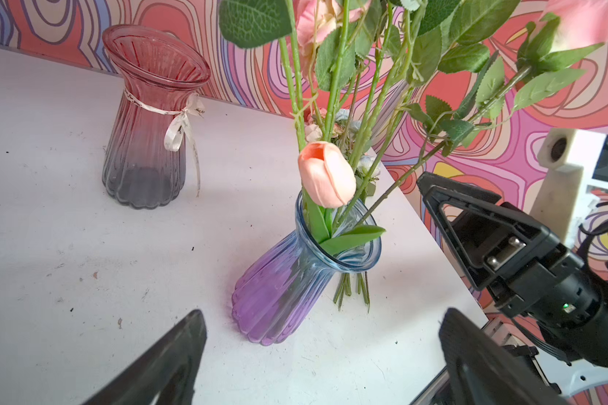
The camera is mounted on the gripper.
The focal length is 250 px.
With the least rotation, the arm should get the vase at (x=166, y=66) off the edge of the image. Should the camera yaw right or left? right
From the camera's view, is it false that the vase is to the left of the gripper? no
